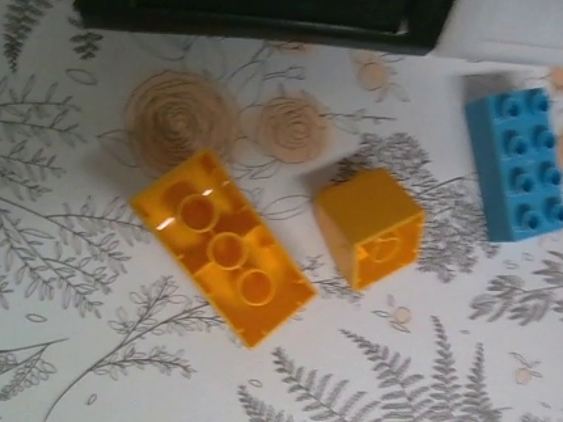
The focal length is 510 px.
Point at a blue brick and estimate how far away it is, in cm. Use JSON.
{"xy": [512, 139], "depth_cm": 21.3}
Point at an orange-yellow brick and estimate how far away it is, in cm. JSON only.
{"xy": [369, 220], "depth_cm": 18.7}
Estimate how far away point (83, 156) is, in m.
0.176
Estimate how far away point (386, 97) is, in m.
0.217
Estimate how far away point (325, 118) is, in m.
0.207
